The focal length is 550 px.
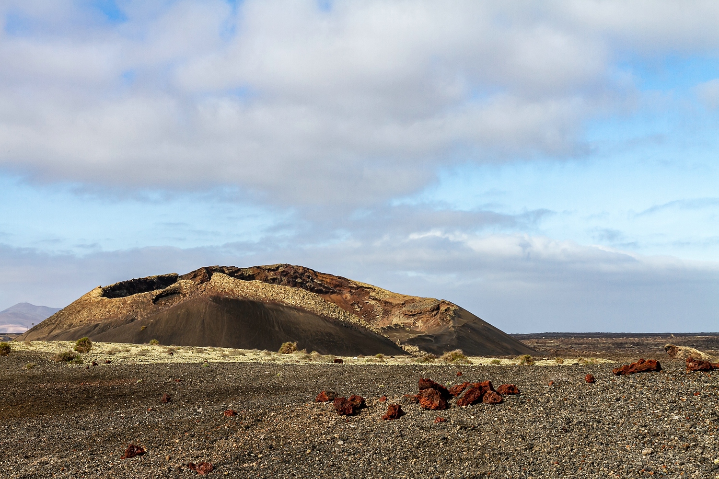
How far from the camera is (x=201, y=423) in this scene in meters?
16.8

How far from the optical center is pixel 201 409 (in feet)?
62.1

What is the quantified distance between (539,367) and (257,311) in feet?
163

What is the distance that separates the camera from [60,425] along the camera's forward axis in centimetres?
1780

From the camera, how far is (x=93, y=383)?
82.4 feet

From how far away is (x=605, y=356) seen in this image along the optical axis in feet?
178

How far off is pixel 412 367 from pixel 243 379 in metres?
8.47

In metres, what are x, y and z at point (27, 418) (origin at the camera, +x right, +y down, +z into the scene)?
(-11.39, 6.16, 18.91)

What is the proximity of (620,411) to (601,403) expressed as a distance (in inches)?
32.2

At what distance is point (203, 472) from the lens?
1267cm

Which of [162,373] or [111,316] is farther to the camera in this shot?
[111,316]

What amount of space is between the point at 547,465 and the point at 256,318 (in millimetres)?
59918

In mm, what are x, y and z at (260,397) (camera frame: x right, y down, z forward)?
(-3763, 6023, 20953)

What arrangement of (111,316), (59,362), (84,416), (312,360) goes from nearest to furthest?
(84,416), (59,362), (312,360), (111,316)

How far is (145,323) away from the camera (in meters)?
66.4

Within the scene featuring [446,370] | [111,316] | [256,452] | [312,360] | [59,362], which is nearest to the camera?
[256,452]

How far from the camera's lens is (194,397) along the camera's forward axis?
70.4 feet

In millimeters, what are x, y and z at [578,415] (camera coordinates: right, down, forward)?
(5322, 4264, 13375)

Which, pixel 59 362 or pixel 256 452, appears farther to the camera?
pixel 59 362

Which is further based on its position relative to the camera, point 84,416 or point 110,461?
point 84,416

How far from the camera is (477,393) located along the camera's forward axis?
15508mm

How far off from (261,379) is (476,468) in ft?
52.3

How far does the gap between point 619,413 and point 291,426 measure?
27.8 feet
